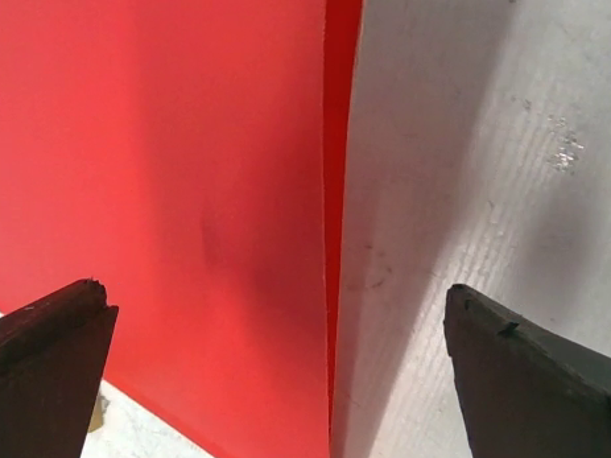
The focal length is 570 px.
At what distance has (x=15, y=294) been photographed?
32.5 centimetres

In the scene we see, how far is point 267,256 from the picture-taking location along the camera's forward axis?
0.174m

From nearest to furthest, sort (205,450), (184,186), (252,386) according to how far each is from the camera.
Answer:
(184,186)
(252,386)
(205,450)

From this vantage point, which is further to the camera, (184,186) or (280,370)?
(280,370)

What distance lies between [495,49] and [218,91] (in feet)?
0.360

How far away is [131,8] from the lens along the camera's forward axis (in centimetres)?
15.2

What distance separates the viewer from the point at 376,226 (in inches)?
9.23

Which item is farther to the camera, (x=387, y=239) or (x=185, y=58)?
(x=387, y=239)

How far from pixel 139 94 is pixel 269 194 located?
5.0 centimetres

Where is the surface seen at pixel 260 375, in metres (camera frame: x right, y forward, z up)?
(-0.017, 0.218, -0.056)

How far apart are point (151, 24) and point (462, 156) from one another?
0.122m

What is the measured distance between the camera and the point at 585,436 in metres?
0.077

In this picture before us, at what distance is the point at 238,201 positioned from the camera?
0.168m

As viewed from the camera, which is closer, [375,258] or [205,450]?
[375,258]

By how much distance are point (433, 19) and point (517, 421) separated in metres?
0.159

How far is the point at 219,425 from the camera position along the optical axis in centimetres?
26.3

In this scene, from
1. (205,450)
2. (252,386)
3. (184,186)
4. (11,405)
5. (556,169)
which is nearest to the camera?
(11,405)

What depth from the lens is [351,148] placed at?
235 mm

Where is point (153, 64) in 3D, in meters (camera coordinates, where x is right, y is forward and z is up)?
(-0.042, 0.158, 0.046)

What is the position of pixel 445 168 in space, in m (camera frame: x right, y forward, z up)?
(0.053, 0.218, 0.023)

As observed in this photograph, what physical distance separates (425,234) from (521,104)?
0.193 ft

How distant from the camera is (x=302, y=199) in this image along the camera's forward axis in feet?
0.505

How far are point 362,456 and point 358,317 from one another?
63 millimetres
